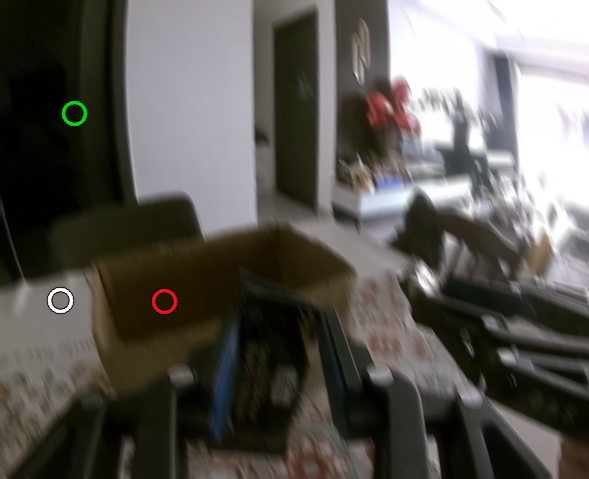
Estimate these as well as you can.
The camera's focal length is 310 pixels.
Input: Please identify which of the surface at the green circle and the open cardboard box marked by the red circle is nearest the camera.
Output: open cardboard box marked by the red circle
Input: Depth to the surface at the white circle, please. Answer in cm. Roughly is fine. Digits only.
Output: 44
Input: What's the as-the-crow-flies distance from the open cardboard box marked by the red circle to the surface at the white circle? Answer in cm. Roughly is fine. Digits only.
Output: 31
